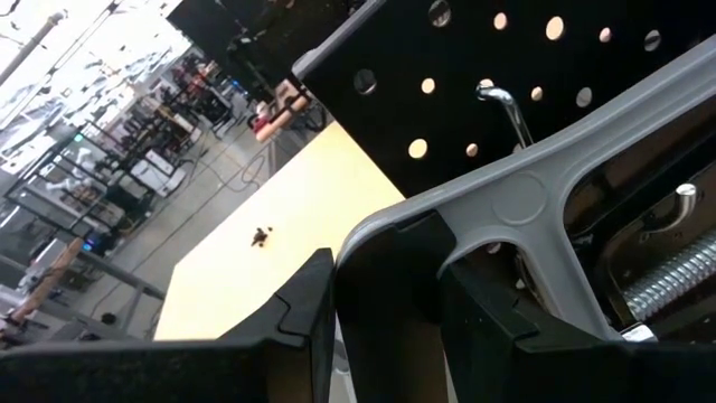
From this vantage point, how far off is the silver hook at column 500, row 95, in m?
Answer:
0.10 m
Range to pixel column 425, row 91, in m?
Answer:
0.10 m
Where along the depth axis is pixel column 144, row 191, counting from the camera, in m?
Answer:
4.25 m
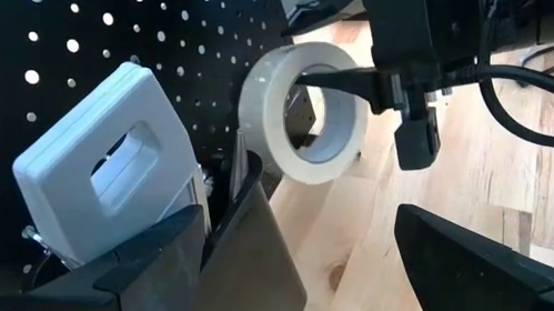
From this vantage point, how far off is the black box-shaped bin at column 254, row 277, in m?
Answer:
0.17 m
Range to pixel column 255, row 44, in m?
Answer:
0.30 m
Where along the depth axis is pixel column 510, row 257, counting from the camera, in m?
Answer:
0.07 m
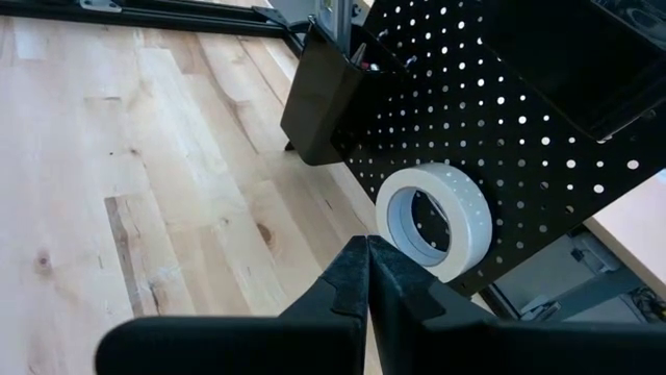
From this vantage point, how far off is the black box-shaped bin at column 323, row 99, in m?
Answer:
0.34 m
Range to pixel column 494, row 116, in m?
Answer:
0.29 m
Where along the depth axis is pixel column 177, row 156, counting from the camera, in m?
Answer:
0.39 m
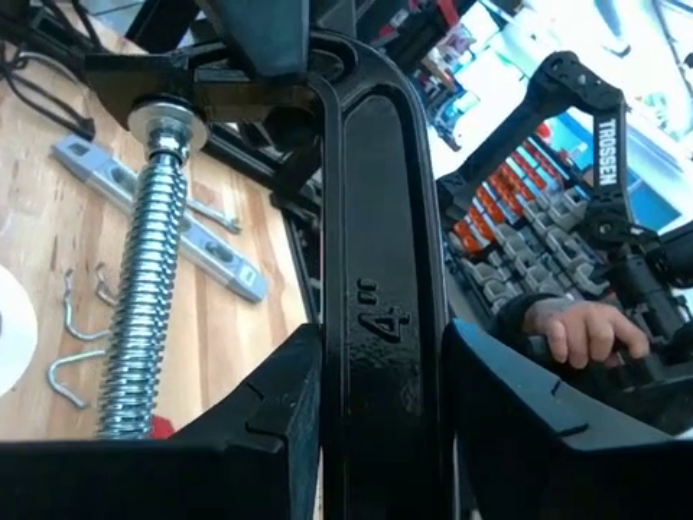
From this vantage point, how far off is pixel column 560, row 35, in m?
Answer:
4.92 m
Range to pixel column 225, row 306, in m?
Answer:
0.44 m
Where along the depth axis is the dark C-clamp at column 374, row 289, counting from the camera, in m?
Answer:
0.10 m
